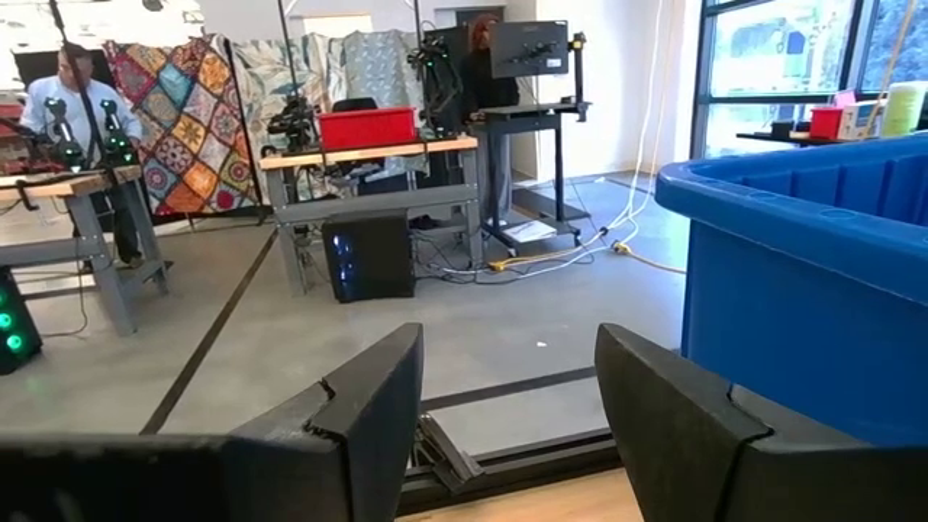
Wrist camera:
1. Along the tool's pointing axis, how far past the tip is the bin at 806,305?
about 6.6 cm
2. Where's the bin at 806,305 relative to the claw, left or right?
right
